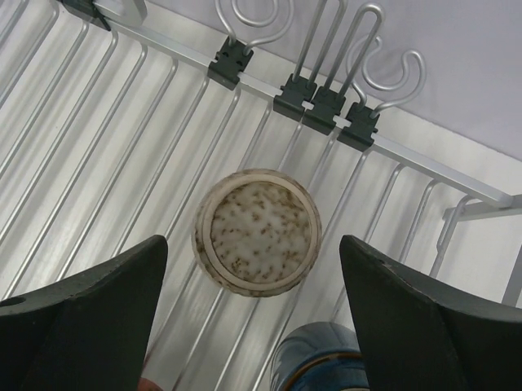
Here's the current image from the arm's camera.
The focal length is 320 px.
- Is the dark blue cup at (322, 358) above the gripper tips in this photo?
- no
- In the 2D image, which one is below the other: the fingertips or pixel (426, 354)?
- pixel (426, 354)
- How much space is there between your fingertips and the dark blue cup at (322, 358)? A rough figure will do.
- 58 millimetres
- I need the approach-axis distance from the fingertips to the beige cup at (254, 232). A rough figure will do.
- 12 millimetres
